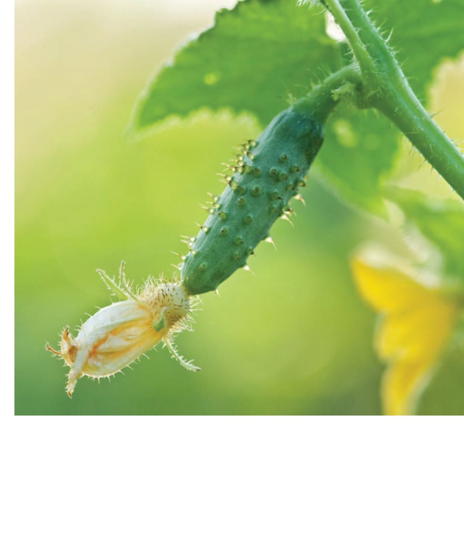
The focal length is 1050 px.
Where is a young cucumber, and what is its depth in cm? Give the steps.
Location: (253, 198)
Opposite edges: (189, 292), (310, 112)
Size in the image = sqrt((310 - 189)^2 + (292 - 112)^2) = 217 px
Real size ≈ 4.5 cm
Depth = focal length * real size / size in the image = 1050 * 4.5 / 217 = 21.8 cm
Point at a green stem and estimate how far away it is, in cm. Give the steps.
Location: (328, 93)
Opposite edges: (305, 111), (357, 70)
Size in the image = sqrt((357 - 305)^2 + (111 - 70)^2) = 66 px
Real size ≈ 1.4 cm
Depth = focal length * real size / size in the image = 1050 * 1.4 / 66 = 22.3 cm
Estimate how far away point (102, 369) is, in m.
0.21
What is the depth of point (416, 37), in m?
0.27
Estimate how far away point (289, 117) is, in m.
0.22
